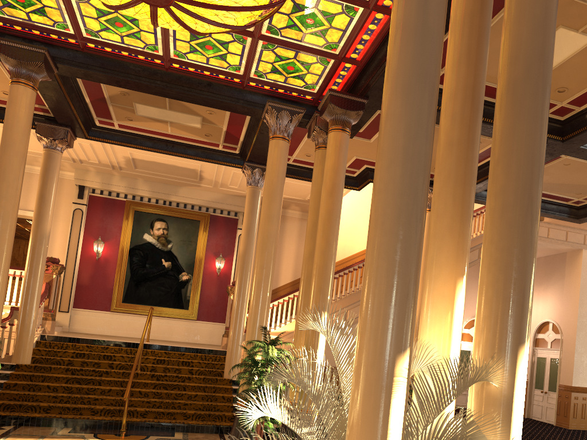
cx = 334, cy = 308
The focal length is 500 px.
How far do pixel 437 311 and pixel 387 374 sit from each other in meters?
1.24

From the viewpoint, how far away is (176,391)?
416 inches

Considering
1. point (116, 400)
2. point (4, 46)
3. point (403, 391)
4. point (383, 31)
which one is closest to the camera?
point (403, 391)

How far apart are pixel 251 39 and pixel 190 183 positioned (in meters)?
8.40

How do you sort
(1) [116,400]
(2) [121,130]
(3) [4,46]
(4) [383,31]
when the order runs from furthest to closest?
(2) [121,130]
(1) [116,400]
(3) [4,46]
(4) [383,31]

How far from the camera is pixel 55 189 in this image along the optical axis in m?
10.5

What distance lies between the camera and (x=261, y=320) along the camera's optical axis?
8.31 m

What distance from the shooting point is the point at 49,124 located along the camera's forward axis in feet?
33.5

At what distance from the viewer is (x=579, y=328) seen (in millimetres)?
15791

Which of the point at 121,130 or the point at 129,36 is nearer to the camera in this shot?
the point at 129,36

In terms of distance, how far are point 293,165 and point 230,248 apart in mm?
4942

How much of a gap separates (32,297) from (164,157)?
4898 mm

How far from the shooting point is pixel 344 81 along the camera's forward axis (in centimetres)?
805

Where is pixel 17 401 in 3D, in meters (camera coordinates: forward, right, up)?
(9.16, -5.77, -1.71)

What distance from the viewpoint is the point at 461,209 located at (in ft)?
13.1

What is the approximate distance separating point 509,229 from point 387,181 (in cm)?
88

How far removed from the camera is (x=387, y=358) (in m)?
2.90

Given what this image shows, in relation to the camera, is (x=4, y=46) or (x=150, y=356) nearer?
(x=4, y=46)

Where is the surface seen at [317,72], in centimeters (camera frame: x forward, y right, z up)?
(785, -30, 372)

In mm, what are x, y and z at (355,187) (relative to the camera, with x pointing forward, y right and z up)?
(12735, 543, 3097)

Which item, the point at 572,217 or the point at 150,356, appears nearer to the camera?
the point at 150,356

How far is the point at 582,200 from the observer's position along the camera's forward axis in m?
12.7

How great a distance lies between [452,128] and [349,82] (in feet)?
14.8
